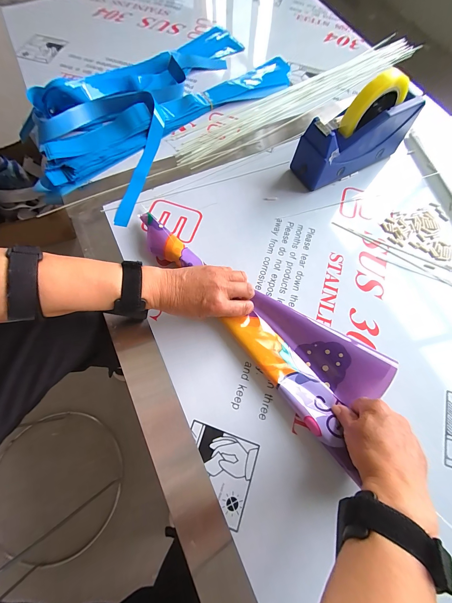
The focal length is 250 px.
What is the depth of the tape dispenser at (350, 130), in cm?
41.9
